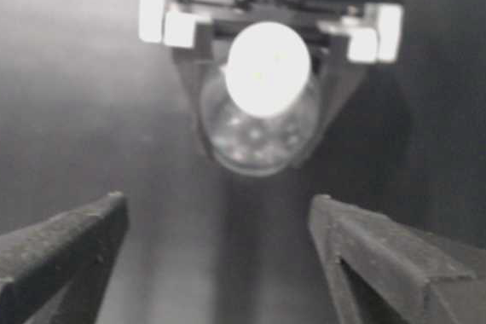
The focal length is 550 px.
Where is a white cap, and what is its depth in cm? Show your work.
Location: (267, 68)
Edge pixels: (252, 114), (282, 23)
Size in the image = sqrt((282 - 252)^2 + (114 - 23)^2) = 96 px
True size ≈ 4.0 cm
Distance = focal length * true size / size in the image = 550 * 4.0 / 96 = 22.9 cm
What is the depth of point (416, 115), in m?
0.414
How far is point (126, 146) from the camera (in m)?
0.427
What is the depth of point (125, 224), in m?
0.155
